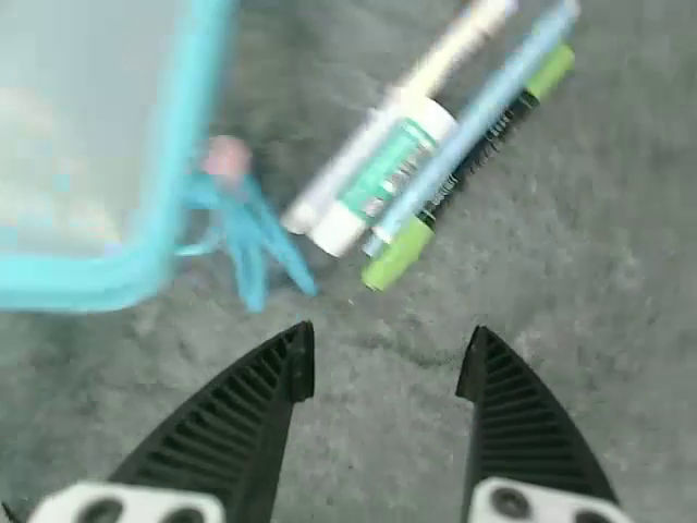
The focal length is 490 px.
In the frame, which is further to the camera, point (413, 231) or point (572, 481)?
point (413, 231)

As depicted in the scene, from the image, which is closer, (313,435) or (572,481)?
(572,481)

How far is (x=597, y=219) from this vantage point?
0.803ft

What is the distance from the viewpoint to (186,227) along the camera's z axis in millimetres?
249

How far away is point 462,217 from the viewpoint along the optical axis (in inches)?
9.65

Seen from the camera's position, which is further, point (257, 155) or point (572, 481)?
point (257, 155)

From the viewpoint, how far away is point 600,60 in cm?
23.8

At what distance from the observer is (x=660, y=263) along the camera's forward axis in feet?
0.809

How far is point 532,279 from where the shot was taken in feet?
0.815

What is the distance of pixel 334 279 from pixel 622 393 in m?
0.161

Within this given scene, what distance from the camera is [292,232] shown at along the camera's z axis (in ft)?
0.813

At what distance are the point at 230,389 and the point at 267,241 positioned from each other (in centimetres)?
14.9

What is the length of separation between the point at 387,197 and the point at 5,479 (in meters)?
0.267

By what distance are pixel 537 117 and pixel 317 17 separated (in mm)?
116

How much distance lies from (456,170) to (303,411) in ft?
0.486

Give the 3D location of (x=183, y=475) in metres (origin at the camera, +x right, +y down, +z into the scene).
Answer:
(-0.029, 0.035, 0.081)

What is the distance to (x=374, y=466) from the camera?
0.266m

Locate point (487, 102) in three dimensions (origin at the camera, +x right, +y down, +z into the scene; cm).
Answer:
(6.2, -7.6, 23.6)

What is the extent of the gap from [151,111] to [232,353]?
12.6 centimetres

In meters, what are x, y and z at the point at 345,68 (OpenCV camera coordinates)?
(-0.006, -0.094, 0.238)

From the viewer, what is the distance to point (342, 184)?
0.236 meters
